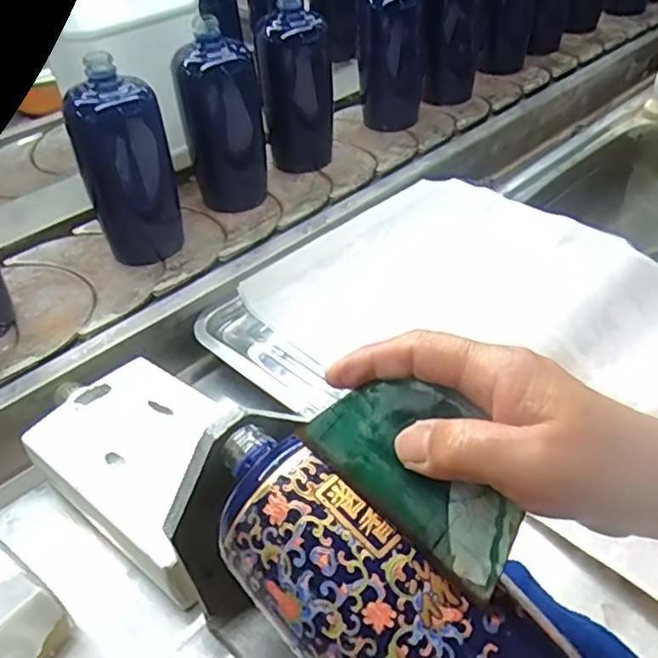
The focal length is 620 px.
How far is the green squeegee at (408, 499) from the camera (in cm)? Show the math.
Endpoints: (311, 419), (494, 593)
Physical span ≈ 10.1 cm
Span in the image = √((494 - 311)² + (593 - 419)²) = 253 px
Distance from the camera = focal length · physical span / span in the image = 620 · 10.1 / 253 = 24.8 cm
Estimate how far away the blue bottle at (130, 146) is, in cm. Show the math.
Endpoints: (92, 52), (157, 262)
Physical span ≈ 21.1 cm
Span in the image = √((157 - 92)² + (262 - 52)²) = 220 px
Distance from the camera = focal length · physical span / span in the image = 620 · 21.1 / 220 = 59.5 cm
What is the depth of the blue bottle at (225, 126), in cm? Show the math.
Endpoints: (201, 14), (241, 211)
Physical span ≈ 21.5 cm
Span in the image = √((241 - 201)² + (211 - 14)²) = 201 px
Distance from the camera = focal length · physical span / span in the image = 620 · 21.5 / 201 = 66.3 cm
